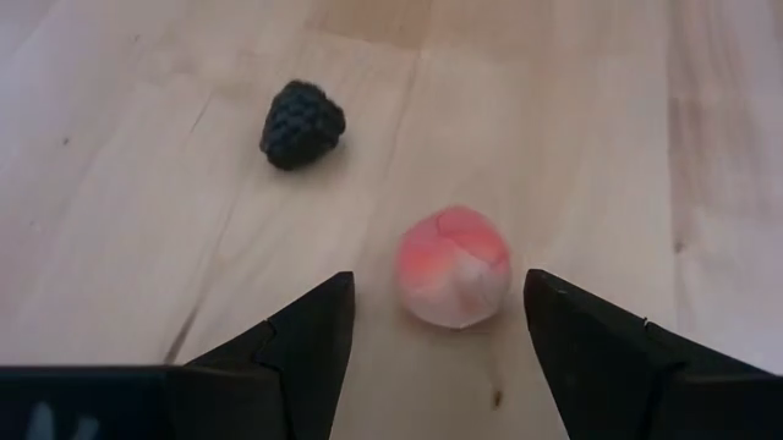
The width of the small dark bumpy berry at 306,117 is 1.0 inches.
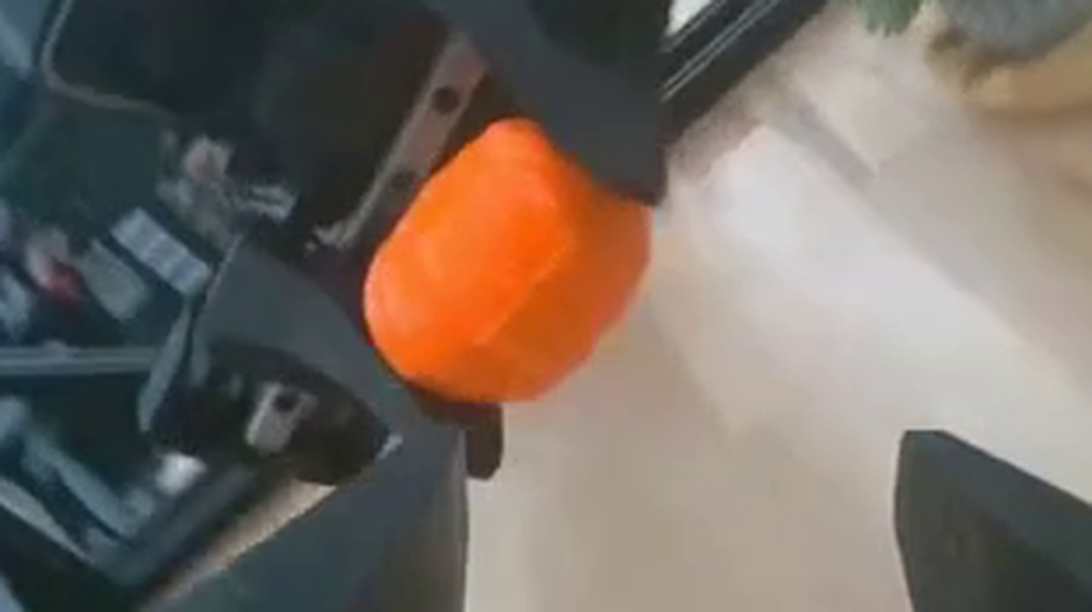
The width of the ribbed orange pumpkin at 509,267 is 1.6 inches.
